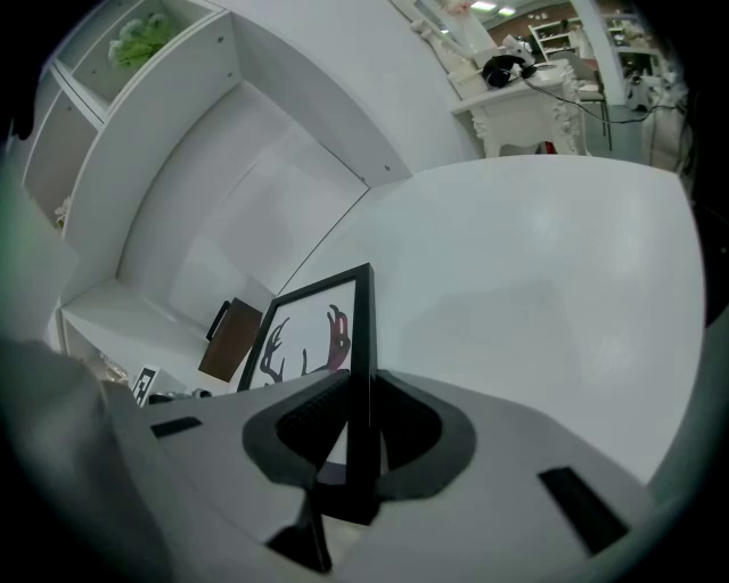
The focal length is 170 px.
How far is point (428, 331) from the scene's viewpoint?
10.7 centimetres

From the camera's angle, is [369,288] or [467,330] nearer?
[467,330]

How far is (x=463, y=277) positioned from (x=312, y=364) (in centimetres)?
14.0

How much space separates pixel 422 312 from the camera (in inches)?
4.71

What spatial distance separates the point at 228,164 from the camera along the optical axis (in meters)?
0.318

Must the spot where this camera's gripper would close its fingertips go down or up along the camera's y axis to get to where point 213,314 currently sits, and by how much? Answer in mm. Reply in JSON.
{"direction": "down", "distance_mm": 31}

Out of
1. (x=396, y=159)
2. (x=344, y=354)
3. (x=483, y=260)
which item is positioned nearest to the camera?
(x=483, y=260)

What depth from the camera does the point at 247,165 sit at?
0.341 m

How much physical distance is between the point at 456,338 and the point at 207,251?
583 mm

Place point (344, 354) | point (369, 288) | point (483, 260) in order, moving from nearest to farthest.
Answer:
point (483, 260) → point (344, 354) → point (369, 288)

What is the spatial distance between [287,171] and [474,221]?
46.6cm

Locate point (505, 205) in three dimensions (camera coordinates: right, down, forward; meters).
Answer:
(0.119, -0.071, 0.115)

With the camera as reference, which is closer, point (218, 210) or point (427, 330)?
point (427, 330)

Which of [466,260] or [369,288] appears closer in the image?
[466,260]

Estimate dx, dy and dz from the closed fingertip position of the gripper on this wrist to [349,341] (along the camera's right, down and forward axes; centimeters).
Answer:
(-0.7, -1.0, 2.9)

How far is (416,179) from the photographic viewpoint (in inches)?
10.74

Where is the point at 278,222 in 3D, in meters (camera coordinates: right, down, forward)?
(-0.231, -0.173, 0.410)

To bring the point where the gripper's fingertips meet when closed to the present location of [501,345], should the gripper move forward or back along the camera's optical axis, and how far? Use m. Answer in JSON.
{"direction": "back", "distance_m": 0.034}

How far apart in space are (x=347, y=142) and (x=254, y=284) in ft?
1.453

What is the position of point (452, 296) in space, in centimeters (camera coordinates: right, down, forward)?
(5.9, 0.6, 10.9)

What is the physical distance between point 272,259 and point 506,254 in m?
0.483

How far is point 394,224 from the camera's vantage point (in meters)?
0.225

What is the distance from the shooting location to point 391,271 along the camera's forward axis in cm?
17.1

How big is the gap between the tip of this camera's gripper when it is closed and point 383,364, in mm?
24

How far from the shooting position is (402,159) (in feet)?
0.889

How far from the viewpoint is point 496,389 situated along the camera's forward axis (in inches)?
2.49

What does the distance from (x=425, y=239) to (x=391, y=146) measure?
0.741ft
